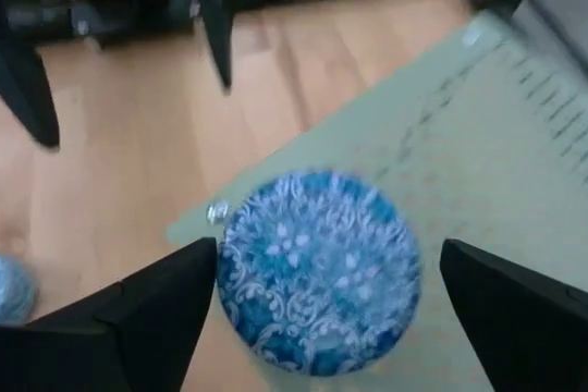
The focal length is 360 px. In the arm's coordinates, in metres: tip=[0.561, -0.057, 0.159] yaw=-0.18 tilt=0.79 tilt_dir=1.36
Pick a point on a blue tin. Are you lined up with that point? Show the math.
Blue tin: pixel (318, 272)
Going straight down, the gripper lands at: (334, 256)
Error right in the image ≈ -0.006 m
Error up in the image ≈ -0.007 m
Image right, in the arm's axes = (cos(yaw), sin(yaw)) = (cos(-0.18), sin(-0.18)) = (0.984, -0.179)
Image up, in the arm's axes = (-sin(yaw), cos(yaw)) = (0.179, 0.984)
Move = error right · image right + error up · image up = -0.006 · (0.984, -0.179) + (-0.007) · (0.179, 0.984) = (-0.007, -0.006) m
Goal = tip + move = (0.561, -0.057) + (-0.007, -0.006) = (0.554, -0.063) m
Distance to move = √((-0.007)² + (-0.006)²) = 0.009 m
Lined up (within 0.02 m)? 0.009 < 0.02, so yes
